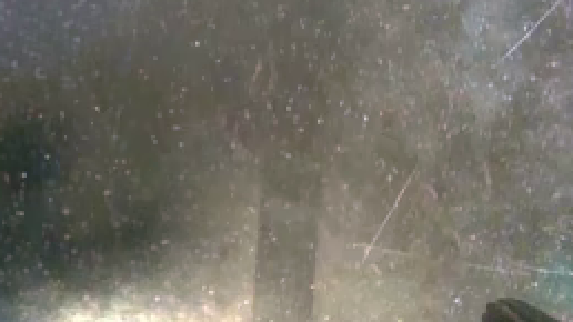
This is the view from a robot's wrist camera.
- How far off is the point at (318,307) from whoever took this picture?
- 0.192 m.
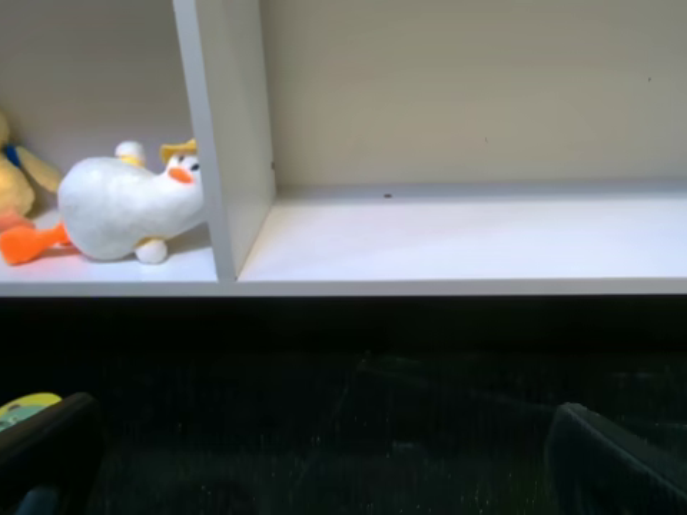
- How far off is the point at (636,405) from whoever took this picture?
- 0.302 m.
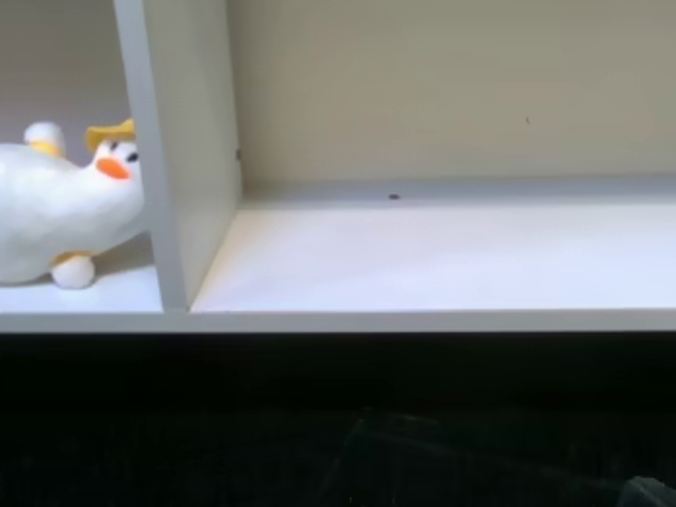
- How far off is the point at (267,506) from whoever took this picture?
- 0.296 m.
